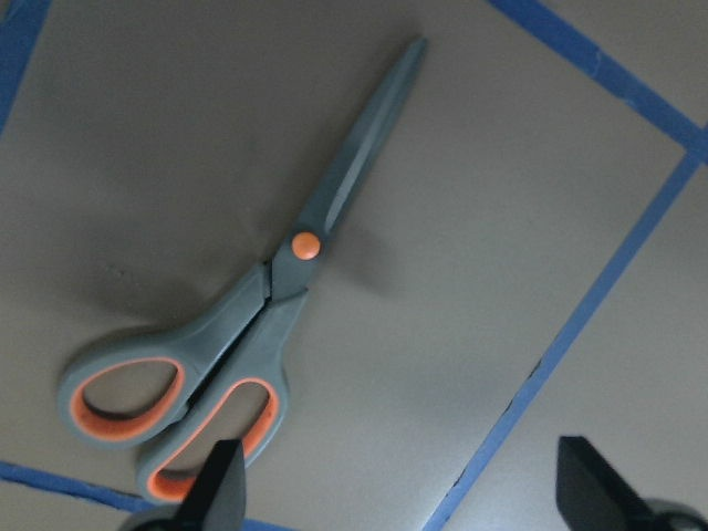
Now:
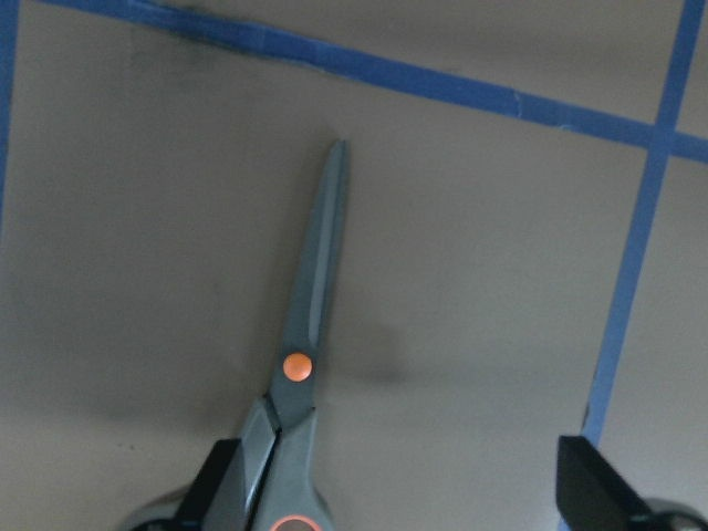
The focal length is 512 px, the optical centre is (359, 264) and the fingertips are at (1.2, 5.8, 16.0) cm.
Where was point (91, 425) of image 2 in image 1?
[86, 240]
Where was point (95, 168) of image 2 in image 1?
out of view
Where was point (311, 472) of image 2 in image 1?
[285, 345]
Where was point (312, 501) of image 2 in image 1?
[278, 371]
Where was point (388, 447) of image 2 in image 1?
[360, 344]
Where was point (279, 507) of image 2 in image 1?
[246, 367]
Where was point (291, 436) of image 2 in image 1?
[278, 308]
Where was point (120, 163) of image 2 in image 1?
out of view
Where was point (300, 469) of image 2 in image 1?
[276, 339]
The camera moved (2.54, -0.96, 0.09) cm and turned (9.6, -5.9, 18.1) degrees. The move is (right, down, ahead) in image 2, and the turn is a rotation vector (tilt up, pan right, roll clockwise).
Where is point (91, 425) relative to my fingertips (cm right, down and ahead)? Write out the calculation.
In image 1: (86, 240)
Lens distortion: small
Corrected for the turn = (86, 240) rotated by (-9.6, 5.9, -18.1) degrees = (164, 400)
Disparity in x = 164 - 91 = 73 px
Pixels from centre = 164 - 359 = -195 px
Depth = (focal length * move right - pixels from centre * move ahead) / disparity = (512 * 2.54 - (-195) * 0.09) / 73 = (1300.48 - (-17.55)) / 73 = 1318.03 / 73 = 18.1 cm
Right of the camera = (x - centre x) * depth / focal length = (91 - 359) * 18.1 / 512 = -9.5 cm
Down from the camera = (y - centre y) * depth / focal length = (425 - 264) * 18.1 / 512 = 5.7 cm
From the fingertips = (right, down, depth) - fingertips = (-9.5, 5.7, 18.1) - (1.2, 5.8, 16.0) = (-10.7, -0.1, 2.1) cm
Would closing now pinch that exact spot? no
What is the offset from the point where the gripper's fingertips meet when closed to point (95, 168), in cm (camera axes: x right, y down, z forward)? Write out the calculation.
In image 1: out of view, so can't triangulate
Depth by eye ≈ 16.7 cm
Right of the camera = (x - centre x) * depth / focal length = (95 - 359) * 16.7 / 512 = -8.6 cm
Down from the camera = (y - centre y) * depth / focal length = (168 - 264) * 16.7 / 512 = -3.1 cm
From the fingertips = (right, down, depth) - fingertips = (-8.6, -3.1, 16.7) - (1.2, 5.8, 16.0) = (-9.8, -8.9, 0.7) cm
Would closing now pinch that exact spot? no
